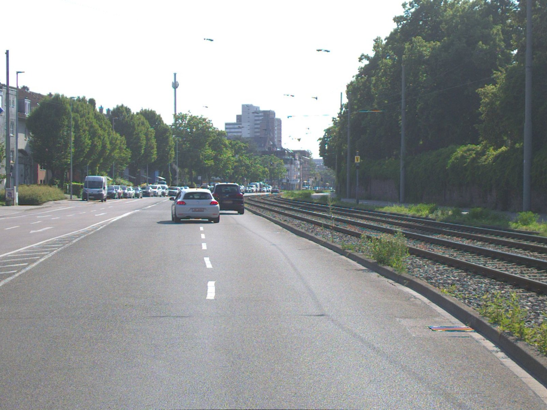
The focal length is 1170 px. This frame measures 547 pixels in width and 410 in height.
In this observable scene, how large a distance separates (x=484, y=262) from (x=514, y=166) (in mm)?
35401

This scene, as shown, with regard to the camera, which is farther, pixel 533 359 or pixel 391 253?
pixel 391 253

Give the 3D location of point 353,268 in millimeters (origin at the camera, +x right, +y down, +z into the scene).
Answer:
(1432, 1124, 21021)

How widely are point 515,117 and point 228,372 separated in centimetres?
5033

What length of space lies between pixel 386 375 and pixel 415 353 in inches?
47.8

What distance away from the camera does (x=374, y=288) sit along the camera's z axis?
56.5 feet

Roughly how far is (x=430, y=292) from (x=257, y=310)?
3355 millimetres

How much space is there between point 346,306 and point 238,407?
687 cm

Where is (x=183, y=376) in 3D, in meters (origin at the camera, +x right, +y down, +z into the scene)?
(-0.72, 1.35, 9.31)

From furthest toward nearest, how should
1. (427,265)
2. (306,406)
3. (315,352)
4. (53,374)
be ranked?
1. (427,265)
2. (315,352)
3. (53,374)
4. (306,406)

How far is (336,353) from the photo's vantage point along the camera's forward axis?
422 inches

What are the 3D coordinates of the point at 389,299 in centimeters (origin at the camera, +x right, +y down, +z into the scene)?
(155, 125, 1561)

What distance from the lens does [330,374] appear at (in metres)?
9.63

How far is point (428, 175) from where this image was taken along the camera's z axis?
80.0 m

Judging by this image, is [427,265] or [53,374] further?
[427,265]

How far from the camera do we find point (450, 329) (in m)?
12.6

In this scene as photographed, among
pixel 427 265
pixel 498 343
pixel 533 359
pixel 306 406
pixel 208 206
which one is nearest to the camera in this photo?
pixel 306 406

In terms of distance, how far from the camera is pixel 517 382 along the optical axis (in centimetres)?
921

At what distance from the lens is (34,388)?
8.64m

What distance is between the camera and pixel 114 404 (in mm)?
8109

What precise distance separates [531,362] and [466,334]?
2084mm

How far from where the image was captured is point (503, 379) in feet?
30.3

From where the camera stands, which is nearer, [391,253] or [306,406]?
[306,406]
